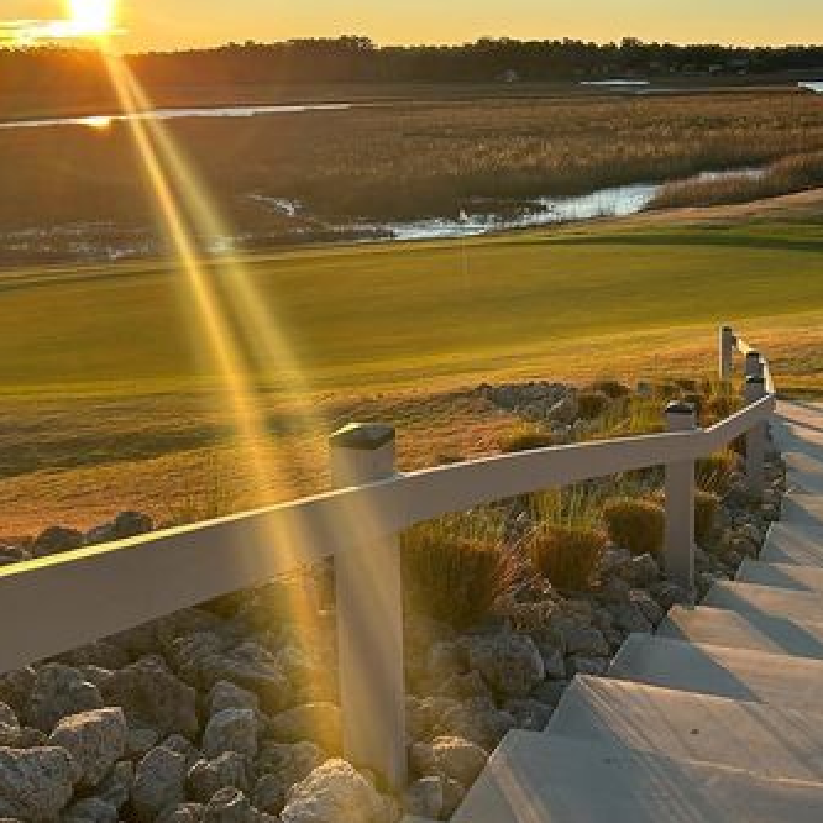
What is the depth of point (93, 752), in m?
3.287
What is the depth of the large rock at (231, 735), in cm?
360.4
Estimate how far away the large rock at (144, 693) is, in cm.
379.7
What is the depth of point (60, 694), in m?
3.713
